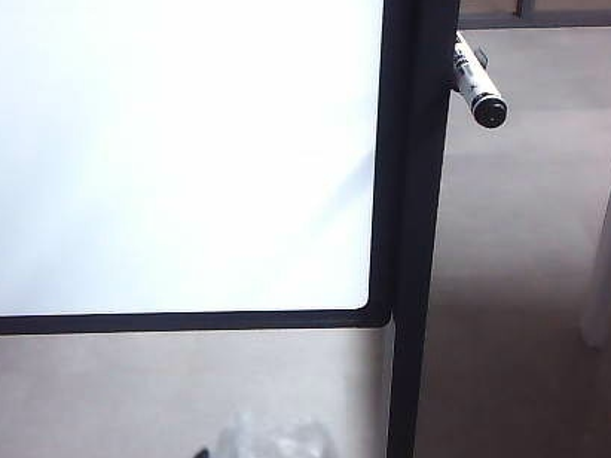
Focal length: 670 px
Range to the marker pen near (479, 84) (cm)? Roughly 33.6 cm
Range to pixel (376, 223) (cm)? Roughly 42.7 cm
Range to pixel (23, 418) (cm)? Roughly 130.3 cm
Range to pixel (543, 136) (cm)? Roughly 223.2 cm
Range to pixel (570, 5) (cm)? Roughly 302.8 cm
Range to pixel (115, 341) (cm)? Roughly 148.0 cm
